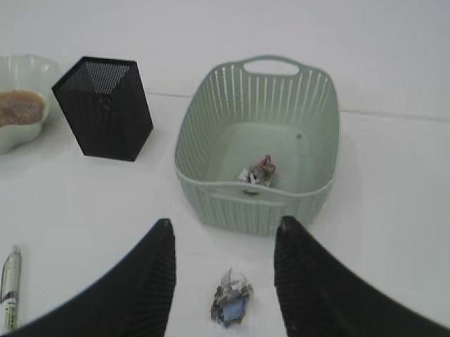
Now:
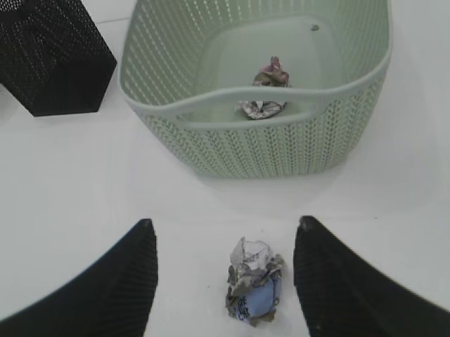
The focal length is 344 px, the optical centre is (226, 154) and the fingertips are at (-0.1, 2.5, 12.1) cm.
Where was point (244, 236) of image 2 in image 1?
[232, 268]
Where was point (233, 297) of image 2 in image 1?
[217, 305]
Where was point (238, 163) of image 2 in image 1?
[234, 222]
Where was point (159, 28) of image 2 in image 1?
[197, 122]
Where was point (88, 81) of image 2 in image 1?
[133, 140]
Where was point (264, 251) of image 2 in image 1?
[242, 280]
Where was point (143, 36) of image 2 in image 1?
[187, 128]
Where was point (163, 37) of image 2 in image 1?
[197, 128]
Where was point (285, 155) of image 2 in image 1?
[265, 224]
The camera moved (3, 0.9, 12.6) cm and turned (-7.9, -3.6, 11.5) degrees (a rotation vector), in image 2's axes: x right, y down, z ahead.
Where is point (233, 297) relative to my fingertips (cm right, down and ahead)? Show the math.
Match in image 1: (217, 305)
Lens distortion: small
Corrected for the turn = (217, 305) rotated by (7.9, 3.6, -11.5) degrees = (263, 249)
Disparity in y = 249 - 297 = -48 px
Pixels from centre = 249 - 154 = 95 px
Depth = (focal length * move down - pixels from centre * move ahead) / disparity = (344 * 0.9 - 95 * 12.6) / (-48) = (309.6 - 1197) / (-48) = -887.4 / (-48) = 18.5 cm
Right of the camera = (x - centre x) * depth / focal length = (233 - 226) * 18.5 / 344 = 0.4 cm
Down from the camera = (y - centre y) * depth / focal length = (297 - 154) * 18.5 / 344 = 7.7 cm
Offset = (right, down, depth) - fingertips = (0.4, 7.7, 18.5) - (-0.1, 2.5, 12.1) = (0.5, 5.2, 6.4) cm
Between the fingers? no
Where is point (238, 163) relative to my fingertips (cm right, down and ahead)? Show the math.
Match in image 1: (234, 222)
Lens distortion: small
Corrected for the turn = (234, 222) rotated by (7.9, 3.6, -11.5) degrees = (264, 169)
Disparity in x = 264 - 238 = 26 px
Pixels from centre = 264 - 226 = 38 px
Depth = (focal length * move right - pixels from centre * move ahead) / disparity = (344 * 3 - 38 * 12.6) / 26 = (1032 - 478.8) / 26 = 553.2 / 26 = 21.3 cm
Right of the camera = (x - centre x) * depth / focal length = (238 - 226) * 21.3 / 344 = 0.7 cm
Down from the camera = (y - centre y) * depth / focal length = (163 - 154) * 21.3 / 344 = 0.6 cm
Offset = (right, down, depth) - fingertips = (0.7, 0.6, 21.3) - (-0.1, 2.5, 12.1) = (0.8, -1.9, 9.2) cm
Between the fingers? no
